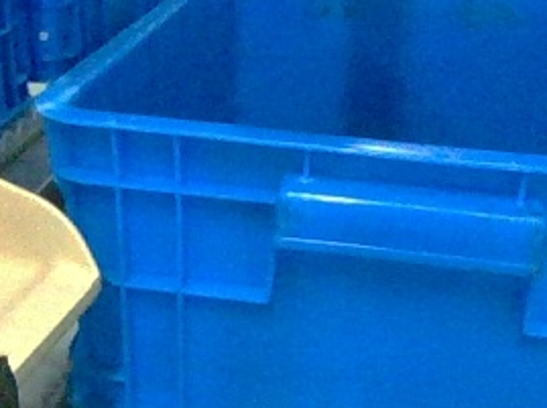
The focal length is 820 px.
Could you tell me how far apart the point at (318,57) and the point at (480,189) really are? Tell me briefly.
Straight line: 428 millimetres.

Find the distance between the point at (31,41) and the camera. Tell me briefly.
I'd estimate 825 millimetres.

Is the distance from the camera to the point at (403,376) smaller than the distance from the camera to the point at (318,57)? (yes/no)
Yes

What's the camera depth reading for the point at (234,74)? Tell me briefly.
723 millimetres or so.

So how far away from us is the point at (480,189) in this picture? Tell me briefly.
About 319 millimetres.

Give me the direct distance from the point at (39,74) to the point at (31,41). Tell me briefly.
34 millimetres

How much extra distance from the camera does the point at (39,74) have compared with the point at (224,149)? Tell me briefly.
513 millimetres.

